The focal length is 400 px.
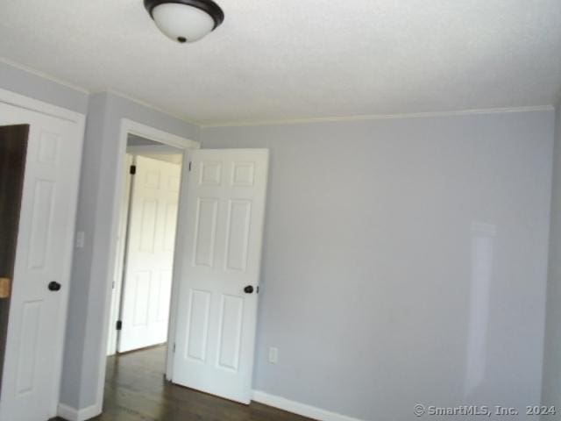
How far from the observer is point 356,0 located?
5.05ft

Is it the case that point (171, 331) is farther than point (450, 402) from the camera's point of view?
Yes

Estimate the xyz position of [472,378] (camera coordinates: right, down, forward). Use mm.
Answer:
(1261, 1100, 2621)

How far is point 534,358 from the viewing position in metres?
2.48

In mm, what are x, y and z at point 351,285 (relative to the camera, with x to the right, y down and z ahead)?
(543, 569, 3037)

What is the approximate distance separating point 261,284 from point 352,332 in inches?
33.5

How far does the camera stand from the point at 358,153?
3.09 m

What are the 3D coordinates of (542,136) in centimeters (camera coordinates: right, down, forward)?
(167, -47, 255)

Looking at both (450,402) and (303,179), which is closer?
(450,402)

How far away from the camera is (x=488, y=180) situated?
2664mm

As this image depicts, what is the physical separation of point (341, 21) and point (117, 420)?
291cm

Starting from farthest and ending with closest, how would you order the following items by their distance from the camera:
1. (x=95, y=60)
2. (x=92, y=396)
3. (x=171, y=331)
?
(x=171, y=331) > (x=92, y=396) > (x=95, y=60)

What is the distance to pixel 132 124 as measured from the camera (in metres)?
3.04

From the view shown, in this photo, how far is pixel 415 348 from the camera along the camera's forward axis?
9.18ft

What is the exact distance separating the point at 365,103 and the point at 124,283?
307cm

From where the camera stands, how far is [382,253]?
2947 millimetres

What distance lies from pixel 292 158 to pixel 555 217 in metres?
1.87

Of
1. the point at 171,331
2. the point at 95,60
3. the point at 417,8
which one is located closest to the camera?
the point at 417,8

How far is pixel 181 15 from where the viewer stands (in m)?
1.56

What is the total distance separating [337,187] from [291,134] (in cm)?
61

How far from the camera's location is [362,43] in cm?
189

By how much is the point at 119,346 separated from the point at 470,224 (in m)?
3.58
